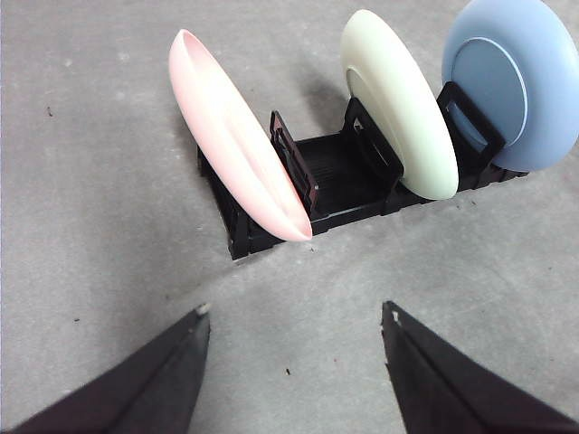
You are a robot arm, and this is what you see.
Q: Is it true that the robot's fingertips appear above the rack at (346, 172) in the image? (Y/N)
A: N
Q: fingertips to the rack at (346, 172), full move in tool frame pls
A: 5.7 cm to the right, then 4.5 cm down, then 35.5 cm forward
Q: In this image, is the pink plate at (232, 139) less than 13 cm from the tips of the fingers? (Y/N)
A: N
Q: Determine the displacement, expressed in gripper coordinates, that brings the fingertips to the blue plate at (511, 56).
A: 18.6 cm to the right, then 7.7 cm up, then 28.0 cm forward
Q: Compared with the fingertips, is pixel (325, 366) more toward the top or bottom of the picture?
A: bottom
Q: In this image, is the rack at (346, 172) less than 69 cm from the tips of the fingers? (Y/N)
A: Y
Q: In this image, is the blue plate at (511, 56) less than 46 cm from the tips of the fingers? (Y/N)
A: Y
